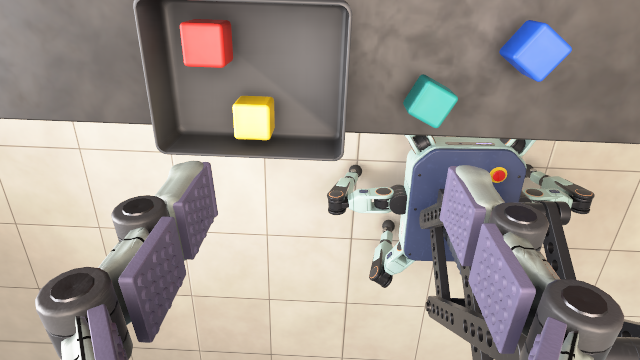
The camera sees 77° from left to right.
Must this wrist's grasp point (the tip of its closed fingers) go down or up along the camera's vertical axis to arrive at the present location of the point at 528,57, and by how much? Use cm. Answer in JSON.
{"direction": "up", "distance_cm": 11.6}

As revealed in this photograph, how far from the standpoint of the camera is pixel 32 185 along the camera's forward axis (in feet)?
4.961

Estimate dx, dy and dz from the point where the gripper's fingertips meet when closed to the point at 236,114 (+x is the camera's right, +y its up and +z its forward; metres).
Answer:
(-0.082, 0.071, 0.245)

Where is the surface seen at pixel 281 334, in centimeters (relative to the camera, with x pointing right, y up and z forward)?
(-17.2, -69.1, 180.9)

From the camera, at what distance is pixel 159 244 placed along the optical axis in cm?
10.6

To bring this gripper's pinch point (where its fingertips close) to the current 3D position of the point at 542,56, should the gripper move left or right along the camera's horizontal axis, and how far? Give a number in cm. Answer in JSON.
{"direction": "right", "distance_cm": 19.2}

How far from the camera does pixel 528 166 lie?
4.512 feet

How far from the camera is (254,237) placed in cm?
158.2

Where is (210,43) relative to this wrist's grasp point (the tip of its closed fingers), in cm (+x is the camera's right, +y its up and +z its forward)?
(-9.9, 12.8, 21.5)

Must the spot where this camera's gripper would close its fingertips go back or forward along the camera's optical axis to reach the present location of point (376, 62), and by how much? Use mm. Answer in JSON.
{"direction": "forward", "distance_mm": 258}

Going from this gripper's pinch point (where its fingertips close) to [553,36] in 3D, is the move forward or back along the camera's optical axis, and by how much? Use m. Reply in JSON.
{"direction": "forward", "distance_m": 0.207}

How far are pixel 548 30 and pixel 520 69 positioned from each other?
0.040m

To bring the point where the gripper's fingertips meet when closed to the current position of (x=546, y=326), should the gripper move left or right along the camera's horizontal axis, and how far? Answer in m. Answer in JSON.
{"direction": "right", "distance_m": 0.043}

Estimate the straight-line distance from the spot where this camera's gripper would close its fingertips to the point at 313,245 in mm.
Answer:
1471

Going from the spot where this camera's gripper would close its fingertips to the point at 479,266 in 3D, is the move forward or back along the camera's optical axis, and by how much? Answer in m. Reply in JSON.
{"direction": "back", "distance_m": 0.028}

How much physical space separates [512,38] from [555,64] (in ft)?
0.150

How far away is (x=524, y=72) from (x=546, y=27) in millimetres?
42

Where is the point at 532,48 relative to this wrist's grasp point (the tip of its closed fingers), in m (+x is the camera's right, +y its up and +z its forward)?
(0.182, 0.123, 0.211)

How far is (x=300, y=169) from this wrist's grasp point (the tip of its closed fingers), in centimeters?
130.8

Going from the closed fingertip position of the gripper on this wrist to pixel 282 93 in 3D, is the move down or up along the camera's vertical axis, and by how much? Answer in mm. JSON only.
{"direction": "up", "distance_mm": 97}
